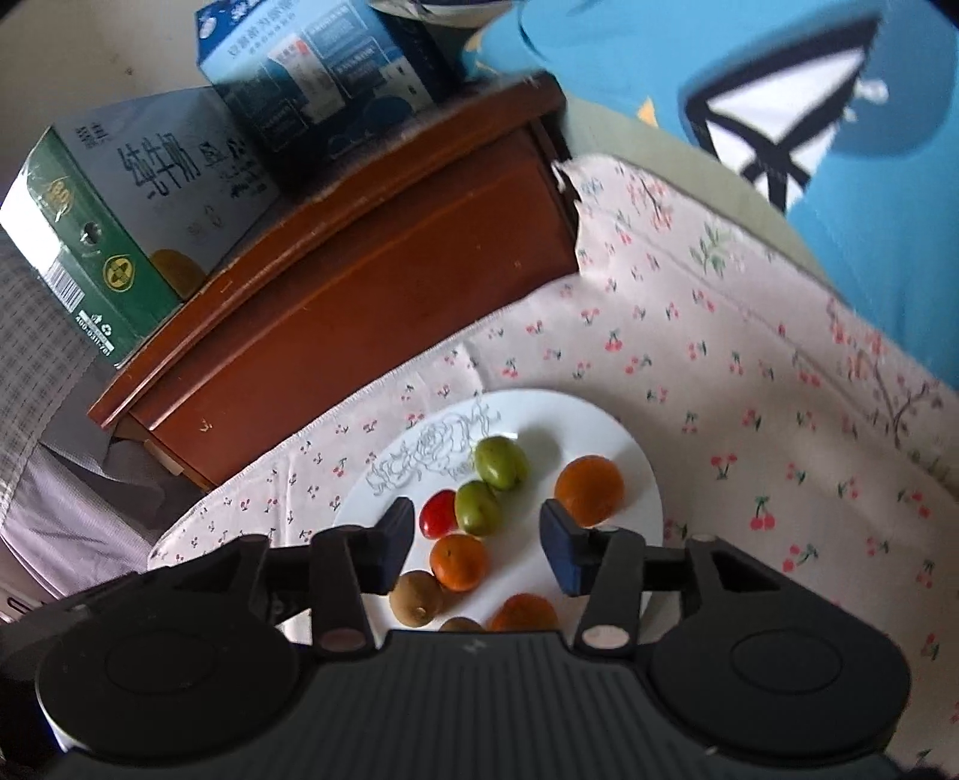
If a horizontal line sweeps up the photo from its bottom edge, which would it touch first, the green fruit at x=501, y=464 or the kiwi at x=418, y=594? the kiwi
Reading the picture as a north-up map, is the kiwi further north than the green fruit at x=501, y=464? no
